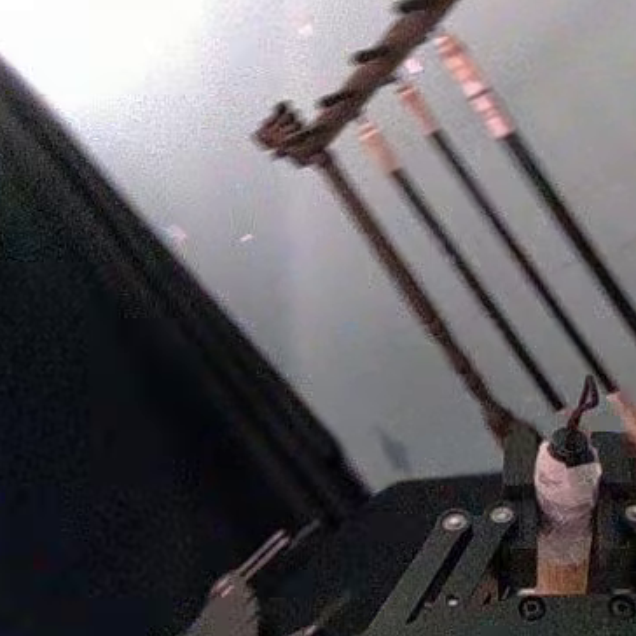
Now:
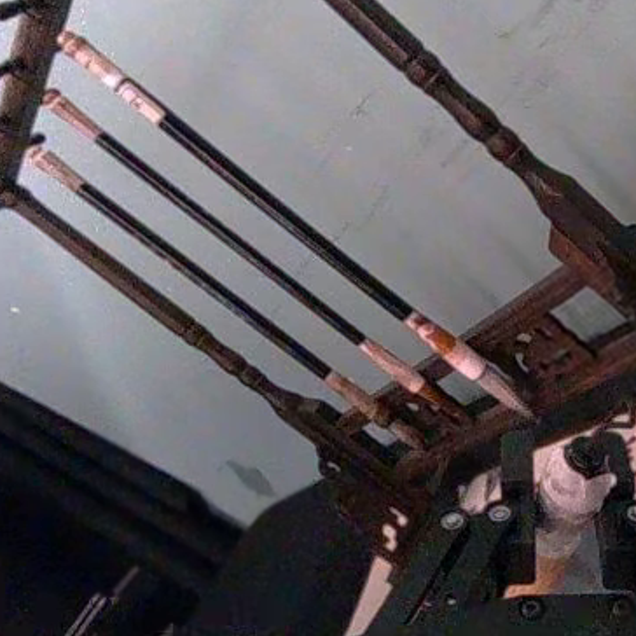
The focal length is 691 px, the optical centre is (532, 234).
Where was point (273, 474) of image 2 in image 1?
[416, 453]
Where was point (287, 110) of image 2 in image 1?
[572, 135]
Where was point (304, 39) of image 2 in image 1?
[618, 73]
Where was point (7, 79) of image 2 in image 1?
[373, 62]
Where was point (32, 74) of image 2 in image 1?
[391, 59]
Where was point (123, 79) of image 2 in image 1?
[486, 89]
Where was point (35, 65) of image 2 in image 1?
[397, 52]
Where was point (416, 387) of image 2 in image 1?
out of view
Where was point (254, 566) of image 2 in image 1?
[378, 536]
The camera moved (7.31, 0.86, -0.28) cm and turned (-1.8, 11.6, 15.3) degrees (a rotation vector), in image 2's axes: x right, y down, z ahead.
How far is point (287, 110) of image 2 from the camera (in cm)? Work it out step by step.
Same point in image 1: (572, 135)
Lens distortion: small
Without the rotation = (572, 135) rotated by (1.8, -11.6, -15.3) degrees = (402, 123)
Shift in x = 402 - 287 = 115 px
Pixels from centre = 402 - 532 = -130 px
Depth = (focal length · move right - pixels from centre · move ahead) / shift = (691 · 7.31 - (-130) · (-0.28)) / 115 = (5051.21 - 36.4) / 115 = 5014.81 / 115 = 43.6 cm
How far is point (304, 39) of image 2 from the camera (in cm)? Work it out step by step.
Same point in image 1: (618, 73)
Lens distortion: small
Without the rotation = (618, 73) rotated by (1.8, -11.6, -15.3) degrees = (430, 51)
Shift in x = 430 - 304 = 126 px
Pixels from centre = 430 - 532 = -102 px
Depth = (focal length · move right - pixels from centre · move ahead) / shift = (691 · 7.31 - (-102) · (-0.28)) / 126 = (5051.21 - 28.56) / 126 = 5022.65 / 126 = 39.9 cm
